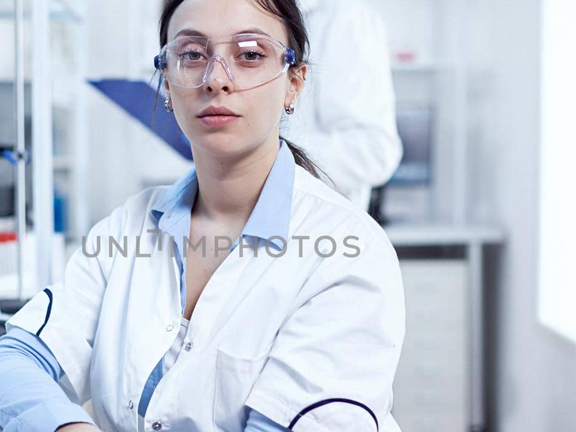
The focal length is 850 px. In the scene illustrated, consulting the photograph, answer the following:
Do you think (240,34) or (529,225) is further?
(529,225)

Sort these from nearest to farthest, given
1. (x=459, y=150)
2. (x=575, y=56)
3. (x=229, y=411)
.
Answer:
1. (x=229, y=411)
2. (x=575, y=56)
3. (x=459, y=150)

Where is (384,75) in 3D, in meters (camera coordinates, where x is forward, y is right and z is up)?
(2.21, 0.24, 0.36)

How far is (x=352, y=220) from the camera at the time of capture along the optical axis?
1.14 meters

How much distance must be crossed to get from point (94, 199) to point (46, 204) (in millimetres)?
2038

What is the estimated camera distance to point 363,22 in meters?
2.20

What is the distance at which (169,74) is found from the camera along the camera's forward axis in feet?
3.84

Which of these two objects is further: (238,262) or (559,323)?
(559,323)

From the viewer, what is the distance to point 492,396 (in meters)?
3.33

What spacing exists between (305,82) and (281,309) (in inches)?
15.9

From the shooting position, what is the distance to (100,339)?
1142mm

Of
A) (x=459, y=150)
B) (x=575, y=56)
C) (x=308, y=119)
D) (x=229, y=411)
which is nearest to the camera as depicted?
(x=229, y=411)

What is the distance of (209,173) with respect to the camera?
3.97ft

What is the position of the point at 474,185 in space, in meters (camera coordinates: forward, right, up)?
(3.56, 0.76, 0.12)

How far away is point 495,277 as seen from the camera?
331 centimetres

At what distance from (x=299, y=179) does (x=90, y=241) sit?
0.32m

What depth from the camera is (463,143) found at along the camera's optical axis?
3425 millimetres

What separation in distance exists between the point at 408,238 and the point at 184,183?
1983 mm

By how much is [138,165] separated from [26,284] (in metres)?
1.77

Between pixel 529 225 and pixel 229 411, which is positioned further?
pixel 529 225

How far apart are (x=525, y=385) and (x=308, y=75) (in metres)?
1.93

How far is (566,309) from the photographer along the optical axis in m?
2.72

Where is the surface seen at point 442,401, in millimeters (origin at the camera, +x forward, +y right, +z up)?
(3181, 573, -690)
